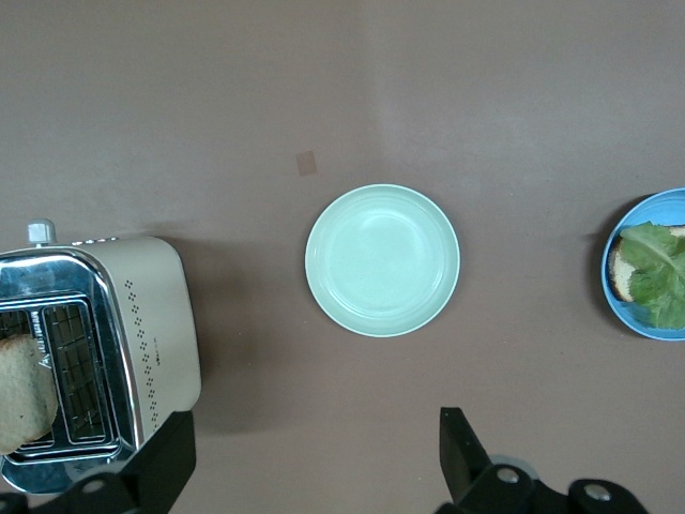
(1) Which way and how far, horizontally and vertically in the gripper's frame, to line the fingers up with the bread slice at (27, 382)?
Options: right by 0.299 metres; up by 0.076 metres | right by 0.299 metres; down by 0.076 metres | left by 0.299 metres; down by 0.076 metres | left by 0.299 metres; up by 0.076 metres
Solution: left by 0.299 metres; down by 0.076 metres
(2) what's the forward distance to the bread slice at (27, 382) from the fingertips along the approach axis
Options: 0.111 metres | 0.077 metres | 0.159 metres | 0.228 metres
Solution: 0.228 metres
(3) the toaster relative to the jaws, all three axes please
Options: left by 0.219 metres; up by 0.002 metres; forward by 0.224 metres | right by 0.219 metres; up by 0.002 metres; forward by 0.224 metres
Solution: left by 0.219 metres; up by 0.002 metres; forward by 0.224 metres
